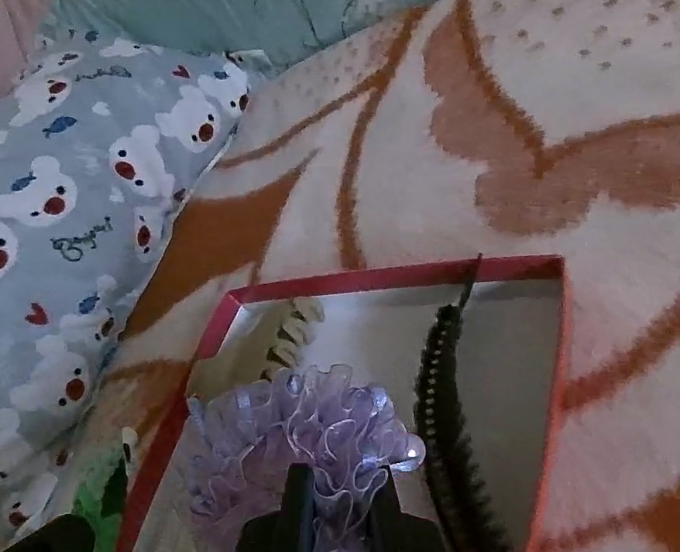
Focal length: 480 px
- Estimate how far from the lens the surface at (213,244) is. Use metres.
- It's roughly 0.387 metres from the lens.
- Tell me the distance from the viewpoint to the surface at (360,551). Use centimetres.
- Somewhere near 9.6 centimetres.
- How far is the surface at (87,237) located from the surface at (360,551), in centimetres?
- Best guess: 34.9 centimetres.
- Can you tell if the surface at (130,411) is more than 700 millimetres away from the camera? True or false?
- false
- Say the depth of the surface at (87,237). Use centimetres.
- Depth: 35.4 centimetres.
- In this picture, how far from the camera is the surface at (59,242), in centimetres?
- Maybe 33.7 centimetres.
